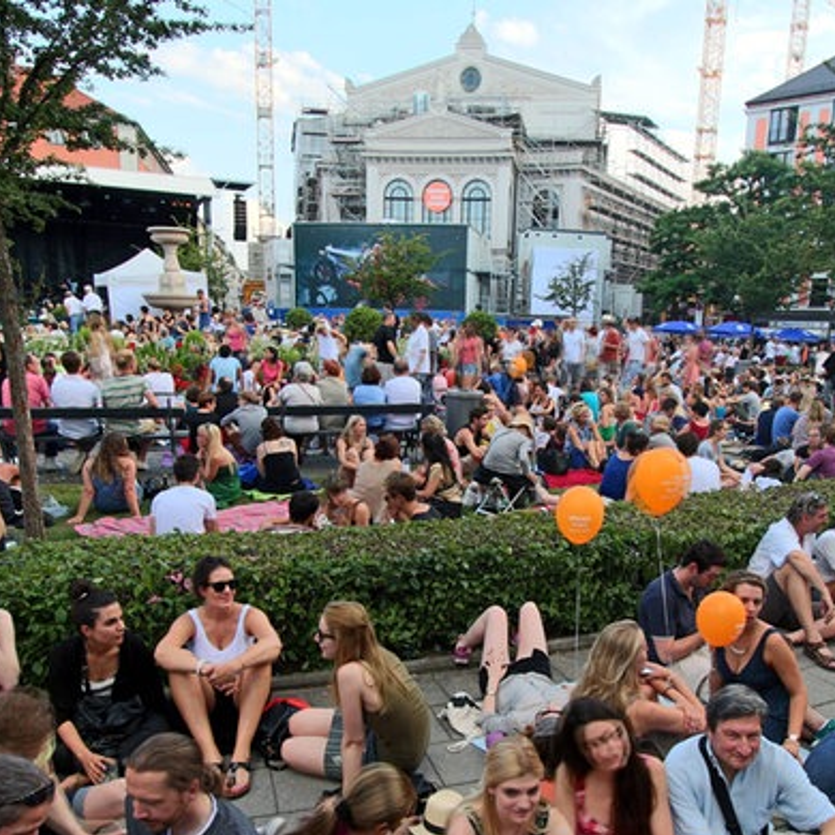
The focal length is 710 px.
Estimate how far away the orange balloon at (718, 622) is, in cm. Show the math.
Opposite edges: (721, 590), (721, 647)
Actual size ≈ 31.0 cm
Size in pixels = 647 − 590 = 57 px
Distance = focal length × actual size ÷ size in pixels = 710 × 31.0 ÷ 57 = 386.1 cm
